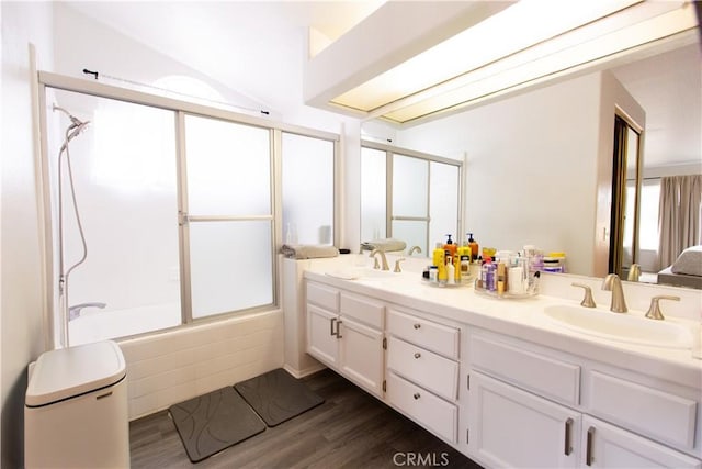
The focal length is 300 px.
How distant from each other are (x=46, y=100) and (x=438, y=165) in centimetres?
233

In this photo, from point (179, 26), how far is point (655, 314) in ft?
11.8

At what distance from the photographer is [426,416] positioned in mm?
1511

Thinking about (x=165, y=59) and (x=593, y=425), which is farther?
(x=165, y=59)

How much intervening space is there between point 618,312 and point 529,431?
0.61 m

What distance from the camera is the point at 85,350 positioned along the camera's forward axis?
1.53 meters

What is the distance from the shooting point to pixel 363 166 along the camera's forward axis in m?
2.64

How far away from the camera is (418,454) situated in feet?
5.42

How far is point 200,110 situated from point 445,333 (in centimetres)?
215

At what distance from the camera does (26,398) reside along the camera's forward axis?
3.71 feet

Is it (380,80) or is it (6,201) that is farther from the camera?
(380,80)

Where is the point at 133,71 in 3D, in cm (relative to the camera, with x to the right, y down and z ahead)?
(-209, -156, 289)

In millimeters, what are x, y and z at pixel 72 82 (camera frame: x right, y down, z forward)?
(-1569, -854, 1704)

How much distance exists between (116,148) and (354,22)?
238 centimetres

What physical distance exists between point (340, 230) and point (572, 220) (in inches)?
71.8

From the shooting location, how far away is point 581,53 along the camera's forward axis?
1.40 metres

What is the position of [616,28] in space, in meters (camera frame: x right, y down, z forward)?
(1.09, -0.85, 1.24)

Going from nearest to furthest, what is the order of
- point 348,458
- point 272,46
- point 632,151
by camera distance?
1. point 632,151
2. point 348,458
3. point 272,46

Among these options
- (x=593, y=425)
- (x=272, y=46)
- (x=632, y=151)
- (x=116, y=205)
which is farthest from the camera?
(x=116, y=205)

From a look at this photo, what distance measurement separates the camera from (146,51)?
9.75ft

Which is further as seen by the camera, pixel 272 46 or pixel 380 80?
pixel 272 46

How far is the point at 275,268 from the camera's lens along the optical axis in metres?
2.58

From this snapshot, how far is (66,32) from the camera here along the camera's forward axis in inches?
101
